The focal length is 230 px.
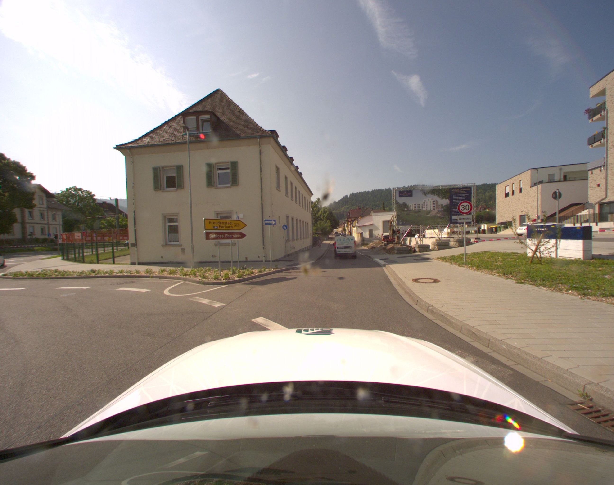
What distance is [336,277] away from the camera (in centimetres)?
906

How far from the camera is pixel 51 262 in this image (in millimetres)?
22335

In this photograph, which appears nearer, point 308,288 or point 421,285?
point 421,285

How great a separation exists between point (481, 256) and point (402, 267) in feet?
14.2

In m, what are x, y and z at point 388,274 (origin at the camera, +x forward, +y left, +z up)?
(9.23, -3.11, -1.31)

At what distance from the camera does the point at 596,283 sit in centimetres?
507

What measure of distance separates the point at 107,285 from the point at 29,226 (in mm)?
68861

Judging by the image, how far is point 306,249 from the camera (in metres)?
32.9

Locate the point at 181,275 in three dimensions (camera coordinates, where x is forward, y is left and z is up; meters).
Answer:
(9.86, 5.59, -1.47)

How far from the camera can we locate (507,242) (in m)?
15.3

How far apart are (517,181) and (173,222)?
5930 cm

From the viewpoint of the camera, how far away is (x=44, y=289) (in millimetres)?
8526

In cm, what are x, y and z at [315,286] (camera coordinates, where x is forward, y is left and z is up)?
(736, -14, -145)

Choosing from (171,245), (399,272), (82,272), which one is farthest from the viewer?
(171,245)

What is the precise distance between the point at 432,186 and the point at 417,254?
22.4 feet

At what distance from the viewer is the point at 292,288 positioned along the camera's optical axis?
7.10 meters

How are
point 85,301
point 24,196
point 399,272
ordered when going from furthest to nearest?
point 24,196 → point 399,272 → point 85,301

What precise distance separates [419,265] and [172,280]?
1055 centimetres

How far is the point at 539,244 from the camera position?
786cm

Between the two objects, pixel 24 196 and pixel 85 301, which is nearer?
pixel 85 301

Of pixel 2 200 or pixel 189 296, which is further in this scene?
pixel 2 200

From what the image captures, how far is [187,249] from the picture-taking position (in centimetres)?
1690

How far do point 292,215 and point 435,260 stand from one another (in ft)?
46.5
